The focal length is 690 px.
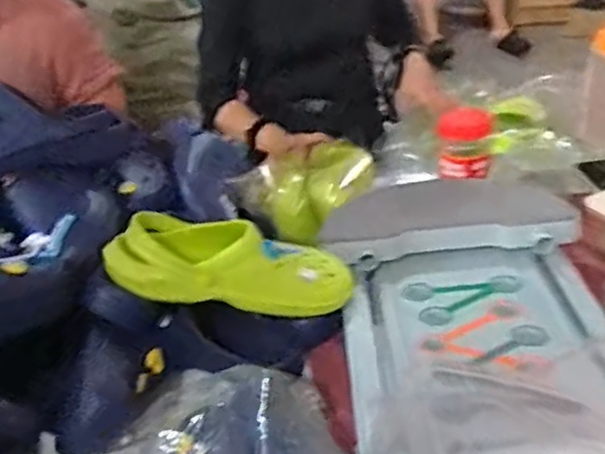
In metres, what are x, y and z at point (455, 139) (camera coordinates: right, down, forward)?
(0.263, -0.150, 1.201)

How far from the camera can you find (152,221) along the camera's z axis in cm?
84.1

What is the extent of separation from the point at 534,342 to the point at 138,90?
196.3cm

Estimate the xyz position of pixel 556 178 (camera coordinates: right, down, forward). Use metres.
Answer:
(0.448, -0.085, 1.224)

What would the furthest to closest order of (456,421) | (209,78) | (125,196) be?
(209,78), (125,196), (456,421)

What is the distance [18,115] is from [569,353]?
711 millimetres

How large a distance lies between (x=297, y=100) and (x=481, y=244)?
2.443 feet

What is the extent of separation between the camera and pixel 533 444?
62.9 cm

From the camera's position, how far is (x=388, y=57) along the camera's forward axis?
155.8 centimetres

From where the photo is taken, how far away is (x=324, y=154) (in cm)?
118.5

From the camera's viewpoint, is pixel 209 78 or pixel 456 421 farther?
pixel 209 78

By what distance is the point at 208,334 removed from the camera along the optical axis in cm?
86.0

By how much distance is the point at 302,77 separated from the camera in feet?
5.09

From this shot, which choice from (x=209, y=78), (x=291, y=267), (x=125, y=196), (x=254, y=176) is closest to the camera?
(x=291, y=267)

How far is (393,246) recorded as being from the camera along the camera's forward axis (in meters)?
0.92

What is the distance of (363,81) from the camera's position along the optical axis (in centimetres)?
159.1

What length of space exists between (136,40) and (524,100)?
1478 millimetres

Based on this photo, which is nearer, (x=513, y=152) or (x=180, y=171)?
(x=180, y=171)

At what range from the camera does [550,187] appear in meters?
1.22

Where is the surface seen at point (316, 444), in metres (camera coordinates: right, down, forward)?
(0.013, 0.196, 0.614)

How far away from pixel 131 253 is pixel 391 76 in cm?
94.7

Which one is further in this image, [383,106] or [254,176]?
[383,106]

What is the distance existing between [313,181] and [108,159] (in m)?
0.30
